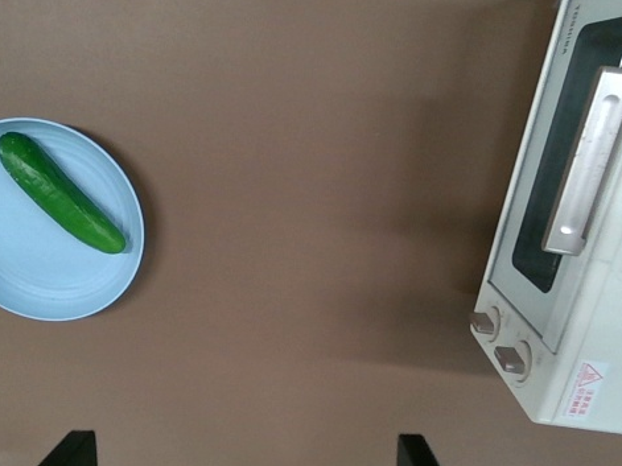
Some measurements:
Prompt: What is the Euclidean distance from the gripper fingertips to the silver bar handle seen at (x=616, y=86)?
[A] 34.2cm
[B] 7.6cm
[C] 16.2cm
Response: A

